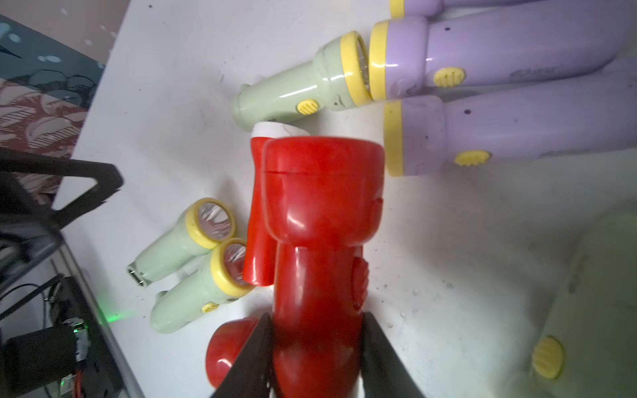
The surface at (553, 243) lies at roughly 5.1 in from the camera.
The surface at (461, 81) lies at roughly 5.3 in from the camera.
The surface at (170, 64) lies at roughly 11.9 in from the camera.
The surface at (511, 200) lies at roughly 5.4 in from the camera.
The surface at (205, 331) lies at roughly 9.1 in from the camera.
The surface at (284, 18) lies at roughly 9.0 in from the camera.
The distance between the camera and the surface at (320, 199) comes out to 2.6 in.
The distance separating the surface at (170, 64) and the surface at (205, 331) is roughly 12.5 in.
